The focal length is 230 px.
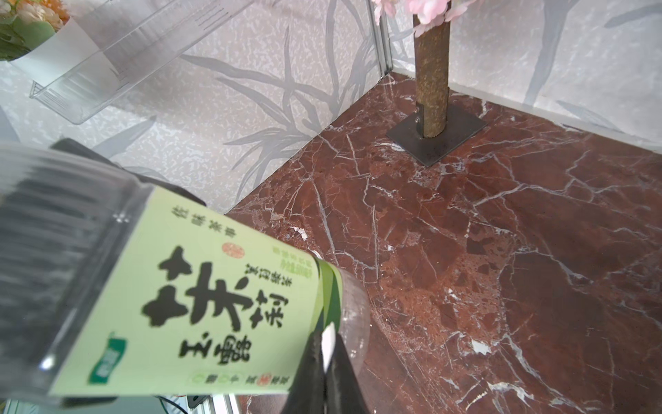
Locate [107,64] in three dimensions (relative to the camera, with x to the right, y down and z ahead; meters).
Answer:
(-0.333, -0.207, 0.359)

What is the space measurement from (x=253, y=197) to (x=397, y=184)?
369 millimetres

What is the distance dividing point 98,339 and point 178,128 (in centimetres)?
59.2

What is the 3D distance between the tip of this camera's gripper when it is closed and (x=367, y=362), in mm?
295

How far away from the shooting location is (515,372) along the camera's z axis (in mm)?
276

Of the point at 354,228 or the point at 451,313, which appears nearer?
the point at 451,313

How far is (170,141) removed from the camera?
1.777 ft

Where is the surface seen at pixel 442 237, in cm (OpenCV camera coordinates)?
(19.7, 4.5, 38.5)

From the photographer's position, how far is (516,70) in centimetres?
44.9

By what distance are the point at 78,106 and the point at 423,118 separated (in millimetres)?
580

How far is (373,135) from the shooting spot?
0.56 meters

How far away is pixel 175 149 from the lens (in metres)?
0.56

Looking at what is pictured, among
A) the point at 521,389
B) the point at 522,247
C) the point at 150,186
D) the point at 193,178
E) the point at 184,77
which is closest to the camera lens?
the point at 150,186

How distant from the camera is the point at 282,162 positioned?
28.38 inches

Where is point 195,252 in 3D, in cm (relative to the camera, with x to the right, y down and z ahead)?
(-3.7, 1.2, 6.8)

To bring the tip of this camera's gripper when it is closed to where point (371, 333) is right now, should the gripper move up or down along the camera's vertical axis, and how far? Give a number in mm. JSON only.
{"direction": "down", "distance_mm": 126}

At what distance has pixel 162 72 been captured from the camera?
0.47 m

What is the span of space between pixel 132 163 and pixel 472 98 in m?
0.77

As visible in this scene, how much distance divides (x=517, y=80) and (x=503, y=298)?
0.40 meters

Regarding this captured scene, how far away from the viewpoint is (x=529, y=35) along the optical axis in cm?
40.0

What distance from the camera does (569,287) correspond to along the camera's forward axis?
0.30 m

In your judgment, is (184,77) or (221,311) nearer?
(221,311)

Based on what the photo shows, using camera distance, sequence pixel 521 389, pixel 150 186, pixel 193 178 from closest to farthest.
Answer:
pixel 150 186 → pixel 521 389 → pixel 193 178

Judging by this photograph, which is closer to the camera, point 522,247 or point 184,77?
point 522,247

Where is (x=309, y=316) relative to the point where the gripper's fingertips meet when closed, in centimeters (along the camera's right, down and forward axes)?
(-0.6, -1.3, -0.8)

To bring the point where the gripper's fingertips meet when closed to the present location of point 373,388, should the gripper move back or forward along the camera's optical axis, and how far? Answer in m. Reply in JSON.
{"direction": "forward", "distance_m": 0.224}

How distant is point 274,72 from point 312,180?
26.7cm
